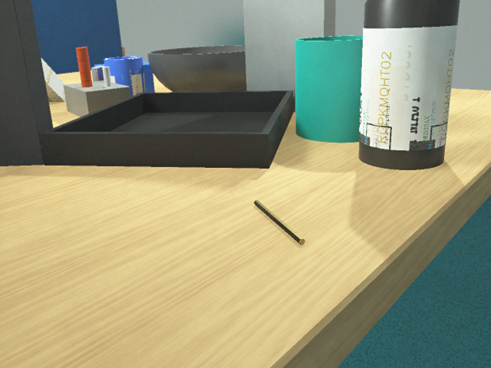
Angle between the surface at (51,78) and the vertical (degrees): 0
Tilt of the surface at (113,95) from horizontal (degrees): 90
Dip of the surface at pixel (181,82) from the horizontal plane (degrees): 54
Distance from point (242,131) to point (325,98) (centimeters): 10
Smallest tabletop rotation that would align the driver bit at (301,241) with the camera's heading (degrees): 20
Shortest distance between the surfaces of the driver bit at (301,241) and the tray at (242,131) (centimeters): 7
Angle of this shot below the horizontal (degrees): 19
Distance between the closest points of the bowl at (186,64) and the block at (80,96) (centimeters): 6
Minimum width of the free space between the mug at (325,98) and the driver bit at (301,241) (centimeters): 16
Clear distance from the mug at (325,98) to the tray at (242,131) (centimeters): 1
